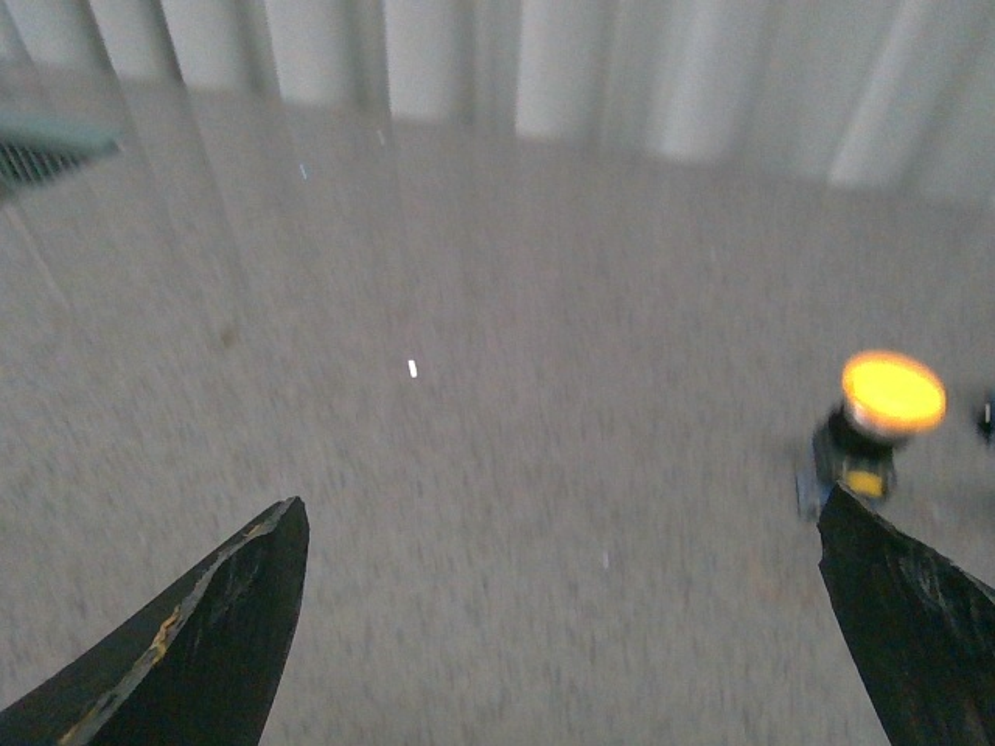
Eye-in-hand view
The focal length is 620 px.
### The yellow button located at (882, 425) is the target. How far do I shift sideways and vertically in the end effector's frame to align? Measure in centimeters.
right: 14.3 centimeters, then down: 6.6 centimeters

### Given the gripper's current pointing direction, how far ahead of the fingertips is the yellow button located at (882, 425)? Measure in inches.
4.9 inches

